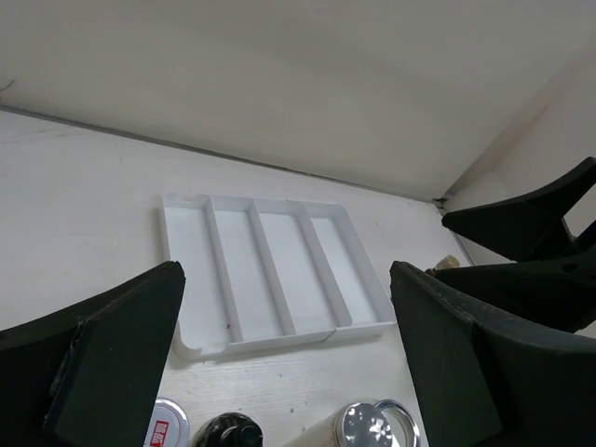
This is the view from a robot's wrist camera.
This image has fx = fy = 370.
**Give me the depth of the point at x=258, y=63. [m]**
0.636 m

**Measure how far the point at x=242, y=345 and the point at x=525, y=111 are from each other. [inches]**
34.0 in

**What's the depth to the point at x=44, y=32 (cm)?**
52.6 cm

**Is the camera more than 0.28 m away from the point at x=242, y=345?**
yes

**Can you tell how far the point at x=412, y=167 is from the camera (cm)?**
93.7 cm

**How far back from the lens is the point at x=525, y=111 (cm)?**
87.9 cm

